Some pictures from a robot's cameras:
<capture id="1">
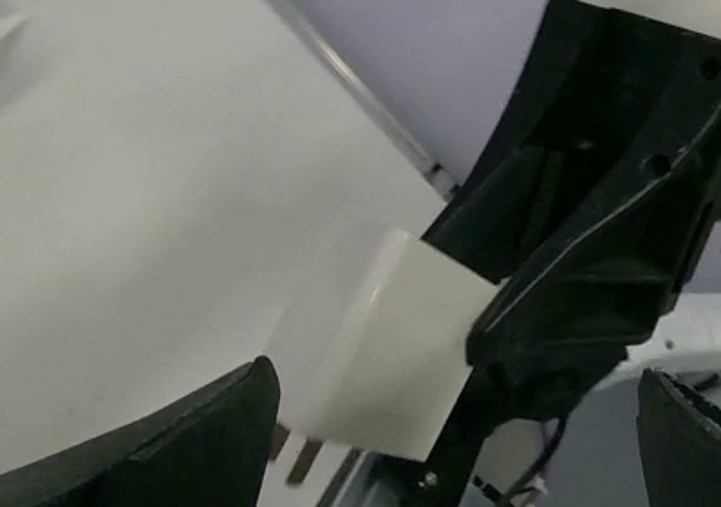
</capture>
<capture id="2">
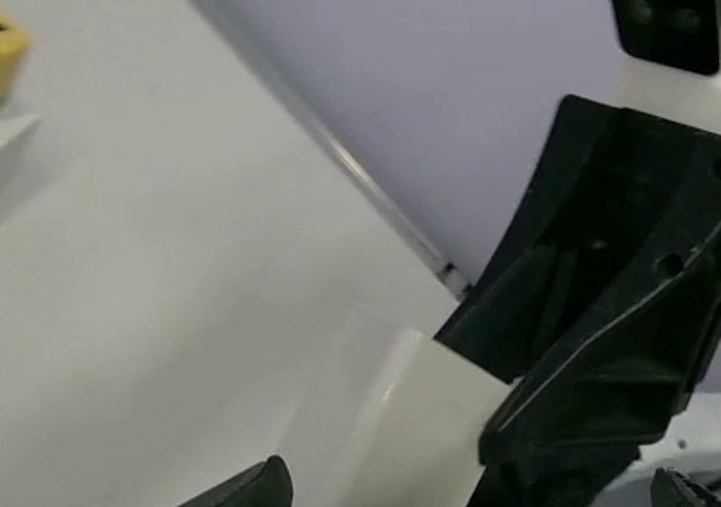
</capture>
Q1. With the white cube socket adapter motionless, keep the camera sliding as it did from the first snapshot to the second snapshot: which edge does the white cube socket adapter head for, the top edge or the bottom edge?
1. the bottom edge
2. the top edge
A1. 1. the bottom edge

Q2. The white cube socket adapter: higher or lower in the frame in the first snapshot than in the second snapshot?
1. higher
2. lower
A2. 1. higher

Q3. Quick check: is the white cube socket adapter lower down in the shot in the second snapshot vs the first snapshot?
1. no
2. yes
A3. 2. yes

